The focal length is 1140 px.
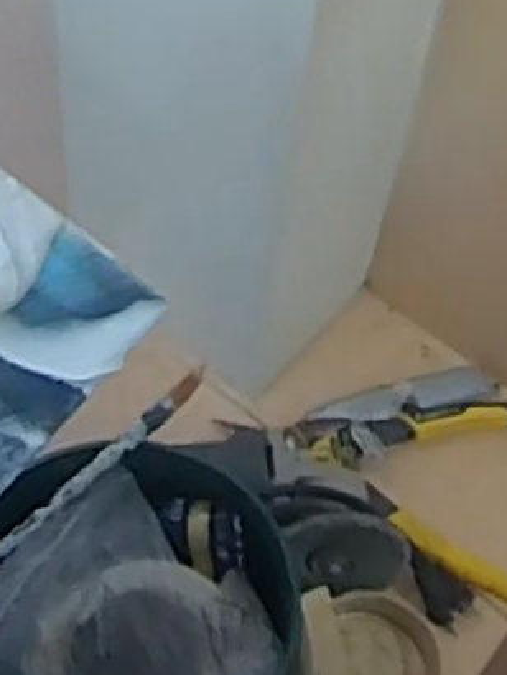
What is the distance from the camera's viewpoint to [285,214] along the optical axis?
0.715 m

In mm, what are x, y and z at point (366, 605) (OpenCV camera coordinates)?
(72, 167, 756)

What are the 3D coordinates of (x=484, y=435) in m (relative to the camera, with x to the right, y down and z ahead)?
(0.169, 0.070, 0.853)

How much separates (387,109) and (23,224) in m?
0.396

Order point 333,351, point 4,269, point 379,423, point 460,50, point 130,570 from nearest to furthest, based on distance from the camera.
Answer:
point 4,269 → point 130,570 → point 460,50 → point 379,423 → point 333,351

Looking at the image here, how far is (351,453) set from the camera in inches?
31.88

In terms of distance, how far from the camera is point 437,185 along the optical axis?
798 mm

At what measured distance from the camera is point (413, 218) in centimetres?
83.6

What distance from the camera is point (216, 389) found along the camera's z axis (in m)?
0.839

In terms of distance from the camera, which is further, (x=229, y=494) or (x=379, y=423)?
(x=379, y=423)

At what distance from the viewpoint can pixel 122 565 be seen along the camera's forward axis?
588 mm

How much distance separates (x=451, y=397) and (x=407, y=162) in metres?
0.186

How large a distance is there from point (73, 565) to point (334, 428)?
290 mm

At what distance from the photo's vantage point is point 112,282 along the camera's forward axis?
1.376 ft

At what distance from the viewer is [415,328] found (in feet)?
2.960

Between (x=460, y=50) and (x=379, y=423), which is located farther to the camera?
(x=379, y=423)

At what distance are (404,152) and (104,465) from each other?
32.6 centimetres

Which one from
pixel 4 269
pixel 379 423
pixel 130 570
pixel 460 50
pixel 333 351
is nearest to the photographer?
pixel 4 269

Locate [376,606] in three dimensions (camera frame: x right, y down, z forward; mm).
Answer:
(78, 169, 758)

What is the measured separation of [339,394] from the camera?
885mm

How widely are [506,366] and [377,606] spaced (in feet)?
0.729

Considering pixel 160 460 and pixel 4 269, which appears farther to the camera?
pixel 160 460

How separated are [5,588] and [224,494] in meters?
0.128
